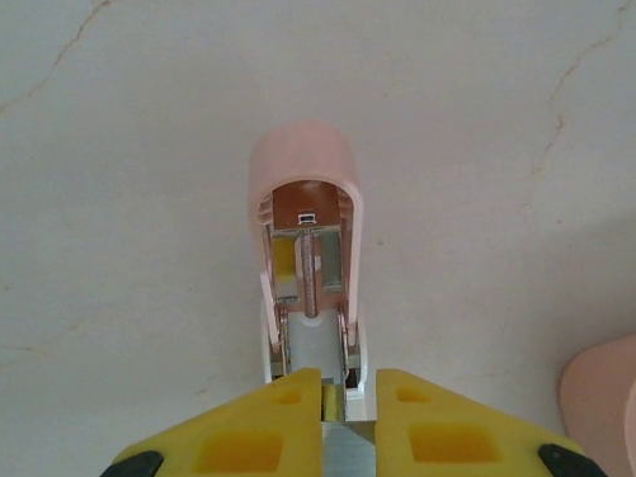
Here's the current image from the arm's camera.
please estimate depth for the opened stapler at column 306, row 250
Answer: approximately 11.7 cm
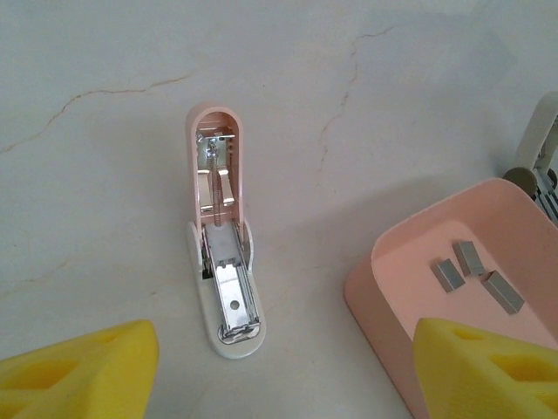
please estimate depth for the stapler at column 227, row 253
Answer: approximately 16.1 cm
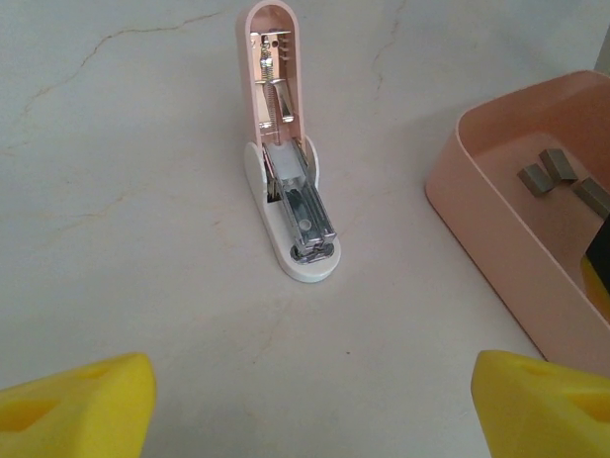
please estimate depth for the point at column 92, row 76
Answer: approximately 19.6 cm
